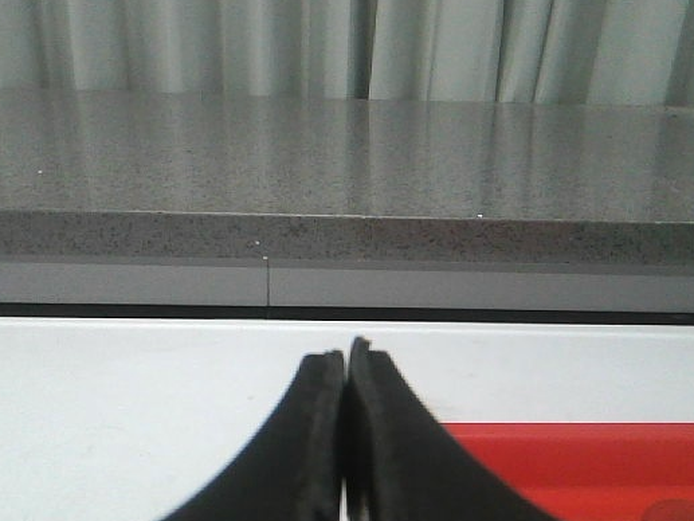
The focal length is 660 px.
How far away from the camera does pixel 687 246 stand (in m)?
0.547

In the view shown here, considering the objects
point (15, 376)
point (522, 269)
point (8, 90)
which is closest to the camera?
point (15, 376)

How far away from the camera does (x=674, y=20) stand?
3.575ft

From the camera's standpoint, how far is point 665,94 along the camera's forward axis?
113.9 cm

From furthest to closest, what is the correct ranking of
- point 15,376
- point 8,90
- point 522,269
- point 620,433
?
point 8,90 → point 522,269 → point 15,376 → point 620,433

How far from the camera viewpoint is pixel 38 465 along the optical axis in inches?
15.57

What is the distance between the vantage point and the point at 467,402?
469 millimetres

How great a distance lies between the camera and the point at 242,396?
1.529ft

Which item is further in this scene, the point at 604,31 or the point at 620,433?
the point at 604,31

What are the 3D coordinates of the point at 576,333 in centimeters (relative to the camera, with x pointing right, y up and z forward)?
(19.5, -6.2, 56.5)

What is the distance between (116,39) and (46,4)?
4.85 inches

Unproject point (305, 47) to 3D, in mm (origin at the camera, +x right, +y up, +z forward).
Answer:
(-71, 365, 1122)

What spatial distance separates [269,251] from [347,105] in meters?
0.575

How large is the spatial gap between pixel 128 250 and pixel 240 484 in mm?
496

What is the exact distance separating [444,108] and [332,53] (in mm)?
213

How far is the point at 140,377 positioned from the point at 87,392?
0.119 ft

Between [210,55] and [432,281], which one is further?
[210,55]

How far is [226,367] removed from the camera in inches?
19.66

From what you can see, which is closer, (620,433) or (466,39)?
(620,433)

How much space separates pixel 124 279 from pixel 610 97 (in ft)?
3.101

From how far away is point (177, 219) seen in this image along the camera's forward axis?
0.532m

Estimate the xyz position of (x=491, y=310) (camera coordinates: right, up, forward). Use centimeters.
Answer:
(12.9, -4.5, 58.6)

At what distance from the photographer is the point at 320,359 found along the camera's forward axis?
11.9cm
